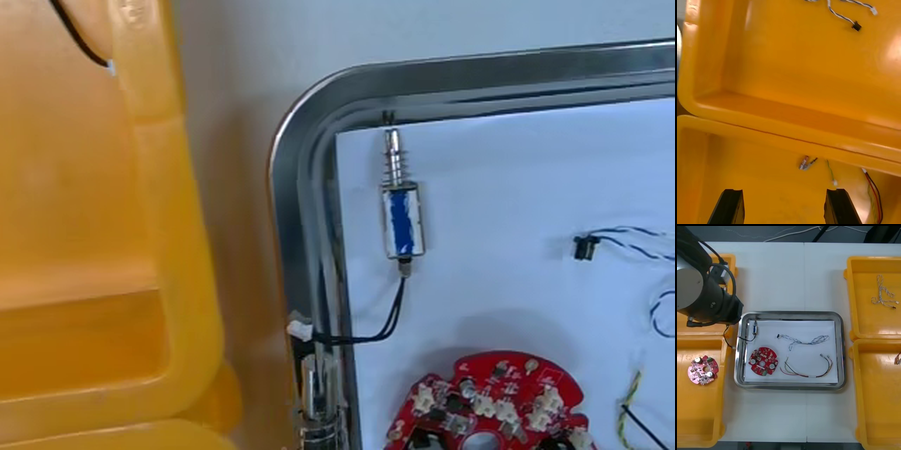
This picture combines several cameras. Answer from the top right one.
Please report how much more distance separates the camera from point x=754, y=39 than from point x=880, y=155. 1.4 inches
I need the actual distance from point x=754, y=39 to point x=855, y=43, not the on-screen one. 5.1 inches
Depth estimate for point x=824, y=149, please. 7.8 inches
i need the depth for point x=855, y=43 9.0 inches
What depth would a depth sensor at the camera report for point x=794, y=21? 8.9 inches
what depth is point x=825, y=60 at 9.3 inches
